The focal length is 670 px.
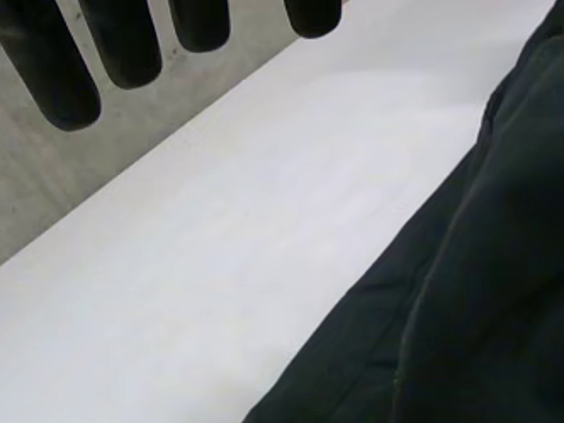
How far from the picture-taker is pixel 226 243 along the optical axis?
0.50 m

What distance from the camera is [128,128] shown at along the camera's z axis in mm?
790

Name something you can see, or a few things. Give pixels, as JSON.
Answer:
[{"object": "dark cloth", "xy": [532, 383]}]

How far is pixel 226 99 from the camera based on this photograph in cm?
80.1

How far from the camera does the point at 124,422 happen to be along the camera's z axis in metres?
0.38

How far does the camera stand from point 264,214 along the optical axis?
509mm

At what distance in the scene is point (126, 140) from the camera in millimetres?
790

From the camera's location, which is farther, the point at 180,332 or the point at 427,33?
the point at 427,33

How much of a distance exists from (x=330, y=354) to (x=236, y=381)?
0.334 ft

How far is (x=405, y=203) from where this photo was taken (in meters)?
0.45

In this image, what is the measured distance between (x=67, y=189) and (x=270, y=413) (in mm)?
559

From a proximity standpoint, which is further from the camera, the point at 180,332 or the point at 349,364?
the point at 180,332

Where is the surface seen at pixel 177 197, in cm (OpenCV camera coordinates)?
(-9.4, -1.2, 61.2)

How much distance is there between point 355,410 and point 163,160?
508 millimetres

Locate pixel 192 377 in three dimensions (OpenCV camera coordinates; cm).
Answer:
(-5.1, 9.7, 38.5)

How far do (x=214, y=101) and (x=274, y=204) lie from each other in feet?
1.15

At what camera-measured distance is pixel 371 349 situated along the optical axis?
276 mm

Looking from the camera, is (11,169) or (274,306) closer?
(274,306)
